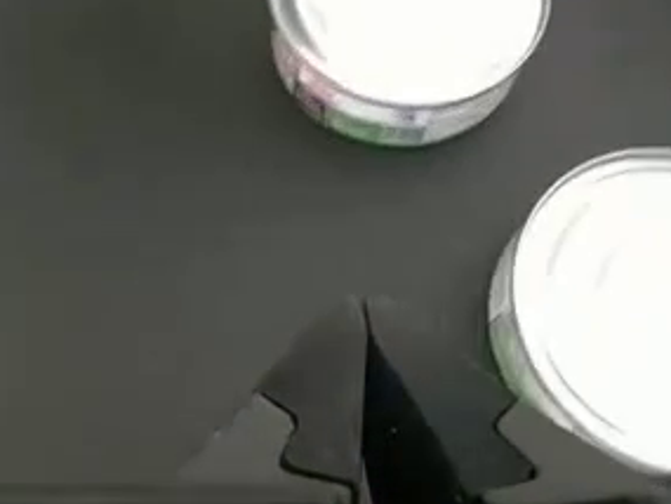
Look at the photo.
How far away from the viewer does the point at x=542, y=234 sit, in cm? Approx. 21.3 cm
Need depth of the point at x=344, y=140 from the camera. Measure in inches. Approx. 9.9 in
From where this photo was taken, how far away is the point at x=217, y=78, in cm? Approx. 25.5 cm
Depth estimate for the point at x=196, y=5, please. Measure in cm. Approx. 26.3 cm
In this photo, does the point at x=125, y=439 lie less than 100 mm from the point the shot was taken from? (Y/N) N
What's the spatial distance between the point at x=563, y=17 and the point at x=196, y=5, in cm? Approx. 13.1 cm
